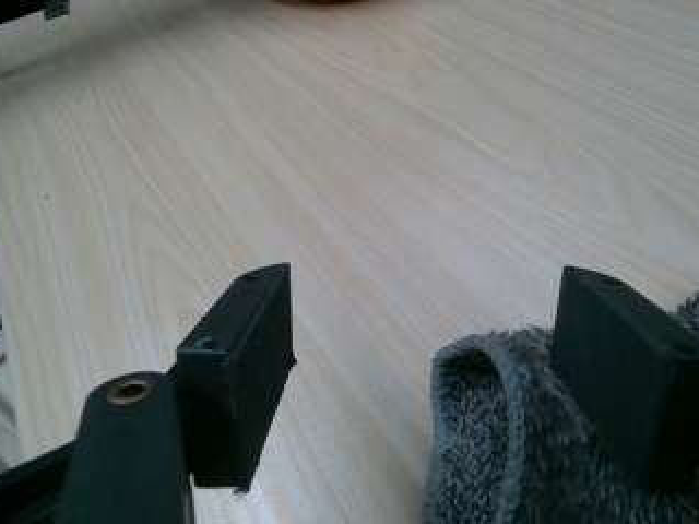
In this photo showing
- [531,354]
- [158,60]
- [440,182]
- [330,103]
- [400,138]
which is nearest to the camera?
[531,354]

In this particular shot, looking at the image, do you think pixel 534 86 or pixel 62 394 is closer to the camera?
pixel 62 394

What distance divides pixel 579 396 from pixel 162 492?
7.9 centimetres

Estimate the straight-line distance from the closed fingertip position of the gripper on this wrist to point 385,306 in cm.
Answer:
6.9

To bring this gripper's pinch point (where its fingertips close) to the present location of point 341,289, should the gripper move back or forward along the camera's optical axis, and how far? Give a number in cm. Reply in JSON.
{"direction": "forward", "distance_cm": 7.7}

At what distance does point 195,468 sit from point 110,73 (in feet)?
1.18

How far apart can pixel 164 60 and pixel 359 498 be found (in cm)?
33.3

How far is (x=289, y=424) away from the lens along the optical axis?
157mm

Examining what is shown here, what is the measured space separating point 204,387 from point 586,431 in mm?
83

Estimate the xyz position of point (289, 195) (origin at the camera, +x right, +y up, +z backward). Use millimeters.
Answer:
(-28, 32, -230)

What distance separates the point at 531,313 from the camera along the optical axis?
0.17 metres

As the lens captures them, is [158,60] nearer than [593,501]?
No

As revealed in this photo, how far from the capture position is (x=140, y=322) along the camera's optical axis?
7.75 inches

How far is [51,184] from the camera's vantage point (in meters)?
0.27

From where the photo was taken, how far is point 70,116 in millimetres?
321

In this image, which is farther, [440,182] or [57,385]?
[440,182]

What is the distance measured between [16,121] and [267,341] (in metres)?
0.34

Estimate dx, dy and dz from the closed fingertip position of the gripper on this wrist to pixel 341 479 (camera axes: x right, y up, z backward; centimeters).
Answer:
(-1.8, -5.9, -3.2)

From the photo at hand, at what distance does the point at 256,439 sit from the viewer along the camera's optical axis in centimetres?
7.9

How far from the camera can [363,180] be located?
8.99 inches

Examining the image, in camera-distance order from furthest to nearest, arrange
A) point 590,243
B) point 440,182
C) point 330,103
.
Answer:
point 330,103 → point 440,182 → point 590,243

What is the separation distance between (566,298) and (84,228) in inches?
9.14

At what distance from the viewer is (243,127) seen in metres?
0.28

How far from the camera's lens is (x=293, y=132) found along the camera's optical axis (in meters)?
0.26

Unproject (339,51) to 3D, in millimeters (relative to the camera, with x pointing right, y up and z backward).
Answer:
(-6, 140, -315)

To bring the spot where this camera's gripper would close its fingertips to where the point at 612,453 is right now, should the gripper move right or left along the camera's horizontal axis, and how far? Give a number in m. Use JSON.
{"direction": "right", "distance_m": 0.028}

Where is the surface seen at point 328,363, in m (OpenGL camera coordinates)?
(-0.007, -0.036, -0.169)
